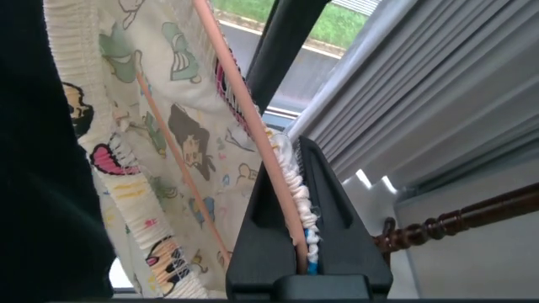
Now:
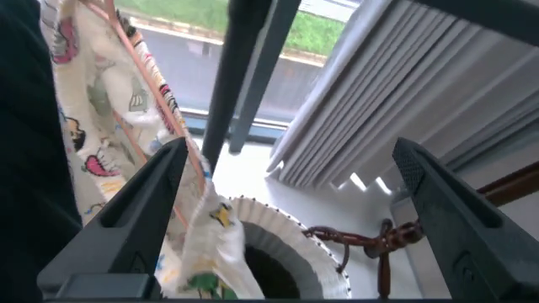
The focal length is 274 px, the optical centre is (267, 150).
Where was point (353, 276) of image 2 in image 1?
hidden
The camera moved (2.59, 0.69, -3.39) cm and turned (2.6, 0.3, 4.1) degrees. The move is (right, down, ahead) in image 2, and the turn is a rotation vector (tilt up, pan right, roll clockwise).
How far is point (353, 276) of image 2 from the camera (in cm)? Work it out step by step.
In image 1: hidden, so can't triangulate
Depth ≈ 125.6 cm
